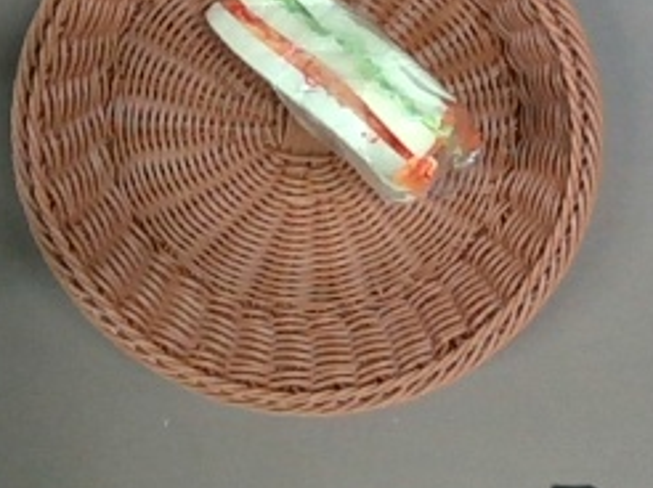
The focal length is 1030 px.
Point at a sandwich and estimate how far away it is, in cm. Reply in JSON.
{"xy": [341, 72], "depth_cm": 45.7}
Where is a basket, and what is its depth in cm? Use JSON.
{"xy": [112, 229], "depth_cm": 54.6}
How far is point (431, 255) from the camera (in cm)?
56.3
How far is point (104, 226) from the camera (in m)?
0.54
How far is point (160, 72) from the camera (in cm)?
54.0
